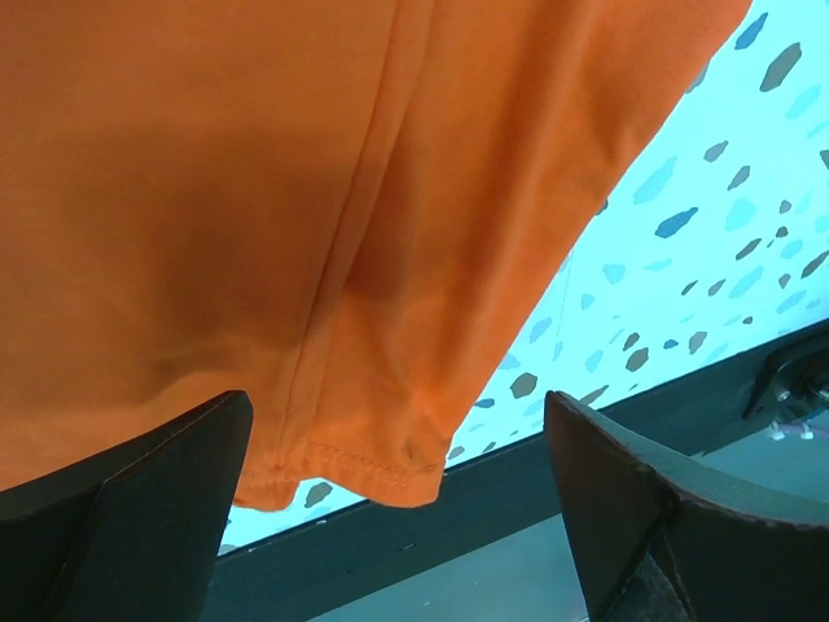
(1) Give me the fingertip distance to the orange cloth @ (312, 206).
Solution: about 5.9 cm
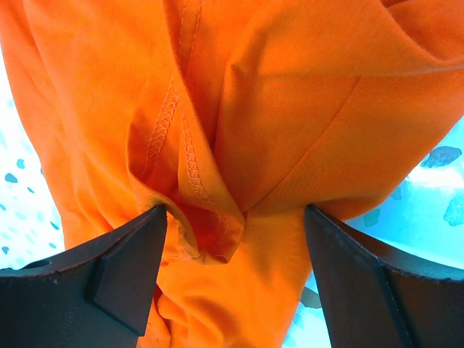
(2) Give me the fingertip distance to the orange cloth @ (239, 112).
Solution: about 5.2 cm
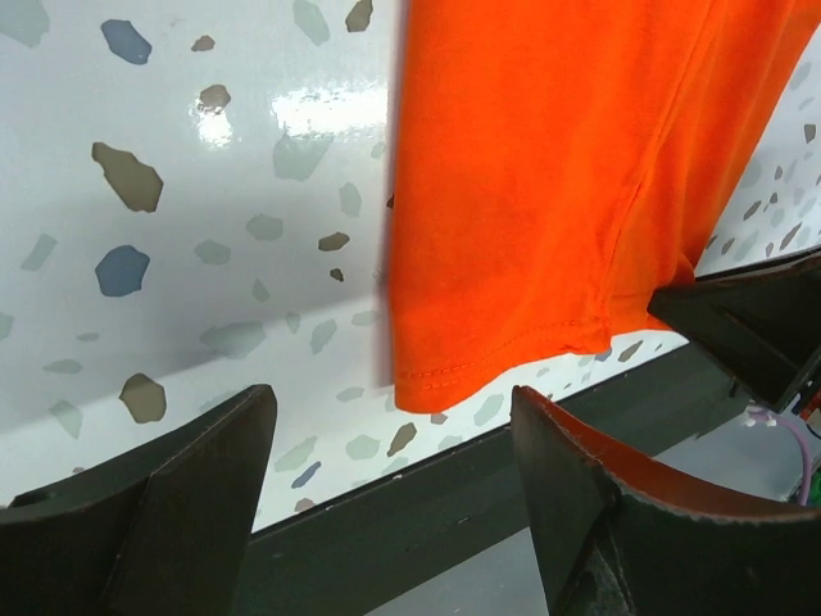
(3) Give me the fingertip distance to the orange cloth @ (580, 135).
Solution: about 11.4 cm
